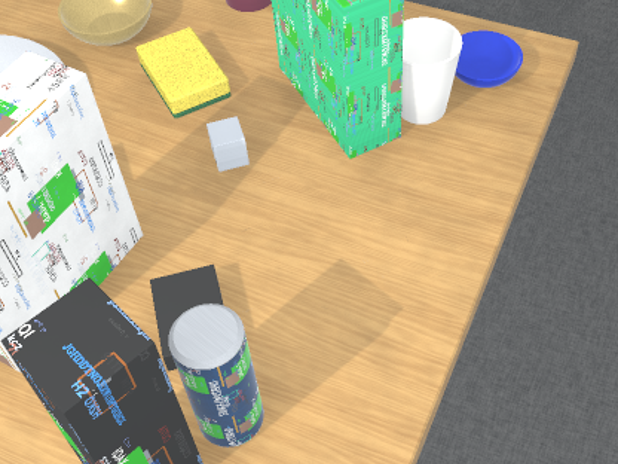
Prompt: Tell me the distance from the camera to the box near <336, 24>.
Response: 30.0 inches

Prompt: Tell me the distance from the camera to the sponge near <183, 72>.
Response: 37.0 inches

Prompt: Tell me the distance from the camera to the spot at <538, 417>.
Response: 55.9 inches

Prompt: Tell me the distance from the camera to the spot at <351, 5>.
Response: 28.9 inches

Prompt: Tell me the distance from the camera to the spot at <83, 238>.
Response: 29.8 inches

Prompt: Tell me the distance from the camera to the spot at <551, 145>.
Response: 70.5 inches

Prompt: Tell me the distance from the camera to the spot at <89, 374>.
Response: 20.6 inches

Prompt: Please report the distance between the lens and the spot at <389, 124>.
Response: 34.3 inches

